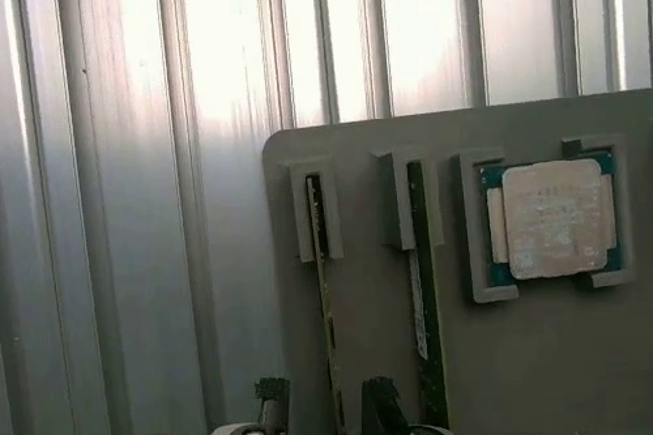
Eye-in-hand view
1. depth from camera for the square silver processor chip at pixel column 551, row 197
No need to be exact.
Roughly 19 cm
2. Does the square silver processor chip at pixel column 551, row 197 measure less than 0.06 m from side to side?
Yes
